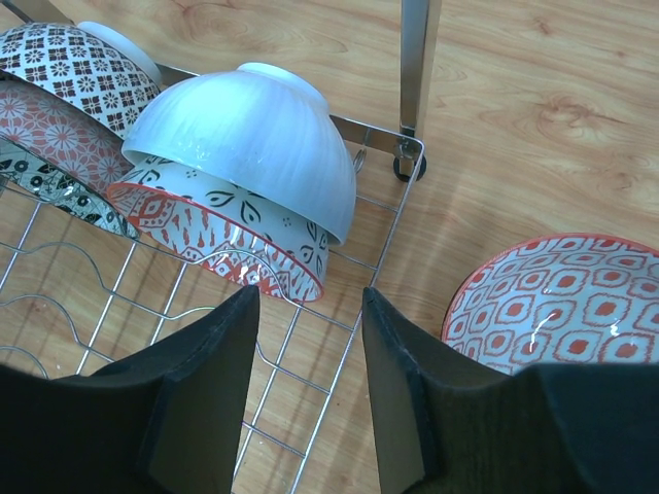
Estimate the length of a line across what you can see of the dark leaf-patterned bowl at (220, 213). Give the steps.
True size ≈ 9.7 cm
Opposite edges: (121, 180), (324, 274)
Size in pixels = √((324 − 121)² + (274 − 180)²) = 224 px
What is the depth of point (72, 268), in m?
0.32
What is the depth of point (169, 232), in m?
0.24
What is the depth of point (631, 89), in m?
0.28
